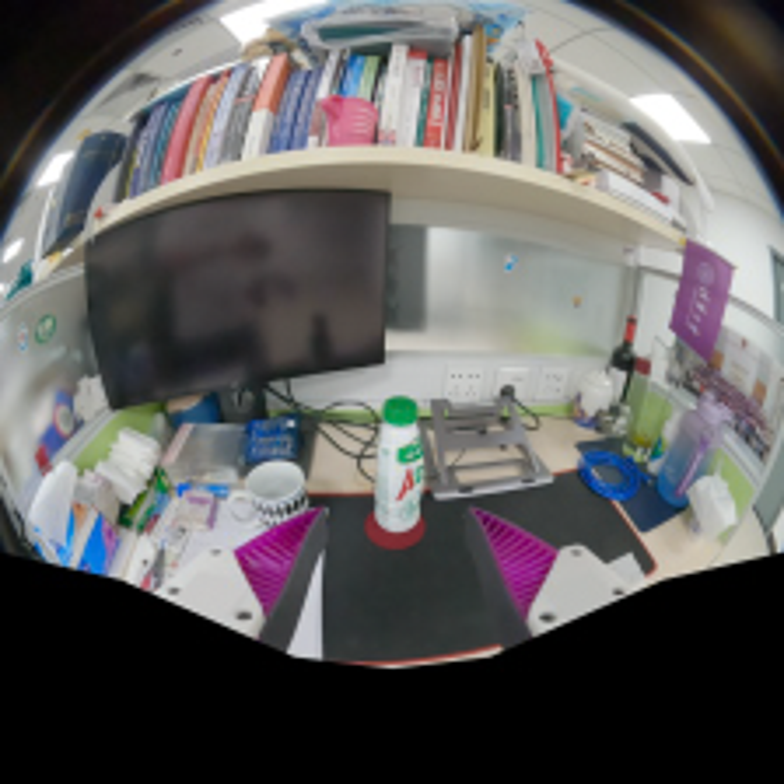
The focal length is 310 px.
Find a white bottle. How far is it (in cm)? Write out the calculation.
Pixel: (400, 474)
Endpoints: (379, 463), (421, 463)
Apparent size = 421 - 379 = 42 px
Actual size: about 5.1 cm
Distance = focal length * actual size / apparent size = 310 * 5.1 / 42 = 37.6 cm
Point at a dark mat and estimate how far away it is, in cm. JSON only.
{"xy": [393, 589], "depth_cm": 32.3}
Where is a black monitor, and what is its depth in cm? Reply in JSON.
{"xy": [239, 292], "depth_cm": 41.4}
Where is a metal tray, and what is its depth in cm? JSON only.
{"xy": [481, 449], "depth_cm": 58.5}
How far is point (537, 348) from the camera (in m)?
0.651
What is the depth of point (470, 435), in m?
0.550
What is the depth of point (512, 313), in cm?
61.4
